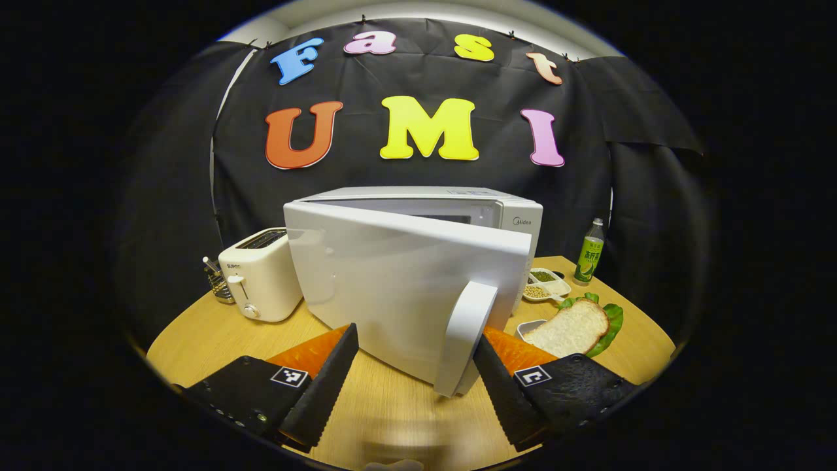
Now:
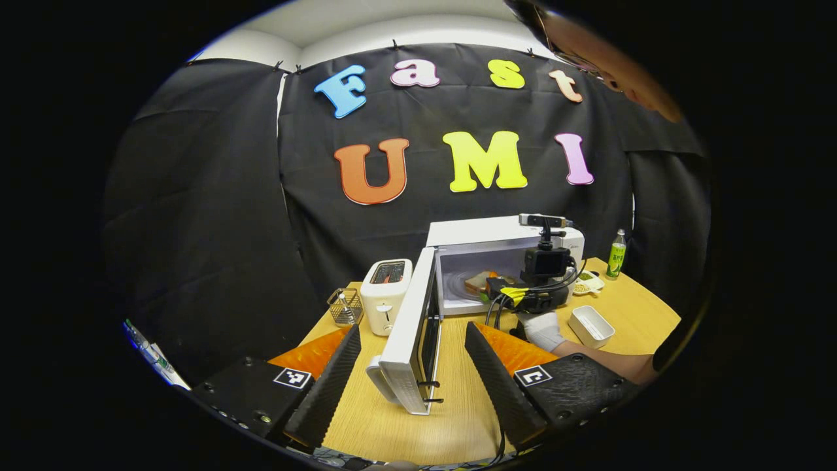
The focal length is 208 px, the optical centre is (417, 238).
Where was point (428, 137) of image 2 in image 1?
[367, 100]
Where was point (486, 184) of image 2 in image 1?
[426, 153]
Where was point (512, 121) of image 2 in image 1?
[470, 91]
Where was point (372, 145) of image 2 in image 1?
[304, 108]
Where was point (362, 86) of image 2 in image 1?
[314, 55]
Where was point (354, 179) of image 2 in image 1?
[278, 142]
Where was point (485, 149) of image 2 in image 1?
[430, 115]
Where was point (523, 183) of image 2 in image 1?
[473, 155]
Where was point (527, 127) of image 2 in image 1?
[488, 99]
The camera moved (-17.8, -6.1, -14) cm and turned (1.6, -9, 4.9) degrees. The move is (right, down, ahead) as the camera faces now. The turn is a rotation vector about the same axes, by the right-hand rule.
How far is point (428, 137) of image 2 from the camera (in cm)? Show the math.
Match in image 1: (367, 100)
Lens distortion: too large to triangulate
Estimated depth ≈ 73.8 cm
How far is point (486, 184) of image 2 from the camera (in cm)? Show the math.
Match in image 1: (426, 153)
Lens distortion: too large to triangulate
Estimated depth ≈ 78.2 cm
